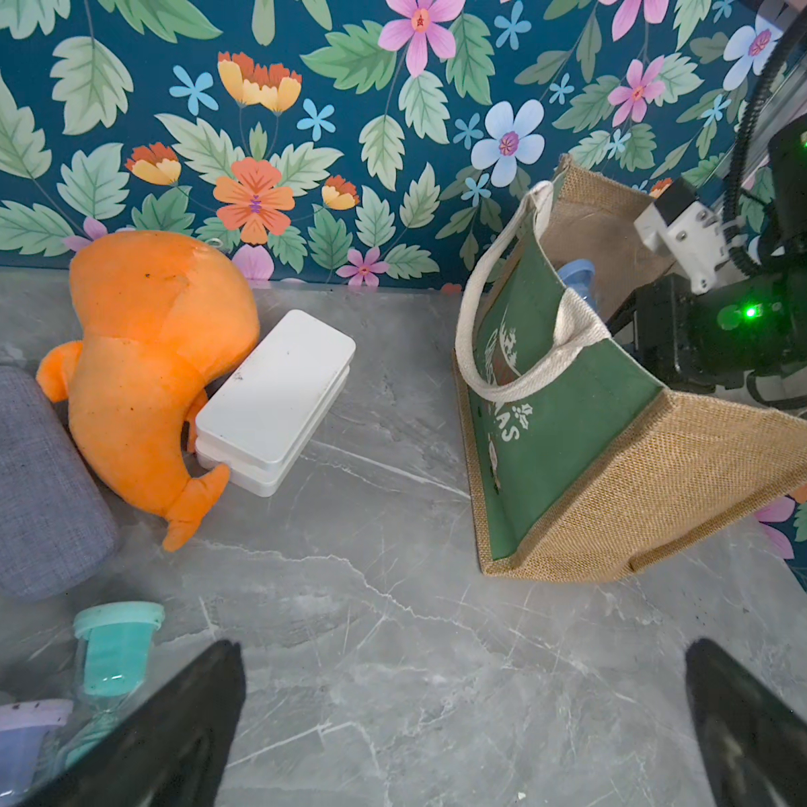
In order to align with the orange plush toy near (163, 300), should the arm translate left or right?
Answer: Left!
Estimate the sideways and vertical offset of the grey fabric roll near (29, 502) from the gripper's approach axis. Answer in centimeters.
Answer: Aligning the claw with the grey fabric roll near (29, 502) in the gripper's own frame takes 26.0 centimeters left and 8.0 centimeters down.
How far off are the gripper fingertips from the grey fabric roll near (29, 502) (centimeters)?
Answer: The fingertips are 31.0 centimeters from the grey fabric roll near (29, 502).
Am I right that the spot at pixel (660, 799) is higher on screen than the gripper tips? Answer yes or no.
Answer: No.
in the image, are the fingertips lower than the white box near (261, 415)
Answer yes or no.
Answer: Yes.
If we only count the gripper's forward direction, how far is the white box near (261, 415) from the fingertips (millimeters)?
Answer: Roughly 235 millimeters.
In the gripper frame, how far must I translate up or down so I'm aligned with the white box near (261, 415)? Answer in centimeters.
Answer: The up/down move of the end effector in its own frame that lines it up with the white box near (261, 415) is 7.1 centimeters down.
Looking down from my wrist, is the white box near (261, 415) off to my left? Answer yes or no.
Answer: Yes.
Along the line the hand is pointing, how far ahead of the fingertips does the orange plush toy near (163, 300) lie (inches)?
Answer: About 9.9 inches.
